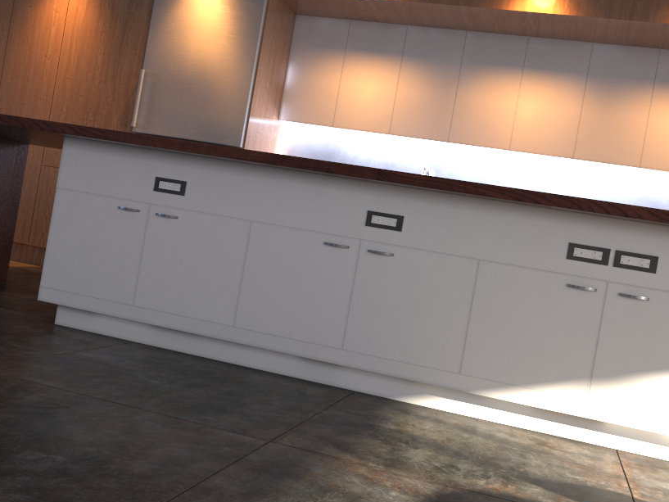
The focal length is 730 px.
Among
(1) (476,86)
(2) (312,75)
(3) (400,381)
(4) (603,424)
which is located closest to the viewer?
(4) (603,424)

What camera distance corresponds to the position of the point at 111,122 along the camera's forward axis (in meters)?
5.97

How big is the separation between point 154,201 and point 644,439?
237 cm

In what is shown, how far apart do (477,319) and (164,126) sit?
3.61 meters

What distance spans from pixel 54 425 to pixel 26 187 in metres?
4.58

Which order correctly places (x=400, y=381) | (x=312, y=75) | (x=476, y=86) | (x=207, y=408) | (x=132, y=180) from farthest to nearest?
(x=312, y=75) → (x=476, y=86) → (x=132, y=180) → (x=400, y=381) → (x=207, y=408)

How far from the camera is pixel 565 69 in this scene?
17.9ft

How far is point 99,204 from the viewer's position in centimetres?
352

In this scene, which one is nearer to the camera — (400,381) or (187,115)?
(400,381)

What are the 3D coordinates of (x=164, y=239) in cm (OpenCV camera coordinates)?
(-78, -5, 341)

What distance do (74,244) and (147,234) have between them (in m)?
0.39

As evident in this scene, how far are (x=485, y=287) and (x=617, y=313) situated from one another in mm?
525

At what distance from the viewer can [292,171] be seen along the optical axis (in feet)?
10.6

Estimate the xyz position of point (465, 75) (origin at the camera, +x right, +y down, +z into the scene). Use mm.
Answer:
(1035, -1386, 5676)

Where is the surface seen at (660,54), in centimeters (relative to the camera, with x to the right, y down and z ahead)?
(242, -146, 525)

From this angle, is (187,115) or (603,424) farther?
(187,115)

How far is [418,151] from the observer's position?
6007mm

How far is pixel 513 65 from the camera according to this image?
5564mm

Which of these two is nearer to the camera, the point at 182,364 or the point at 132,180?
the point at 182,364

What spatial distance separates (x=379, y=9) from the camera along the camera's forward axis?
5.58 m

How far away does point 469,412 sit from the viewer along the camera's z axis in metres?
3.03

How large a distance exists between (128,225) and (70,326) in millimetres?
597

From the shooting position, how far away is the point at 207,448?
6.83 ft
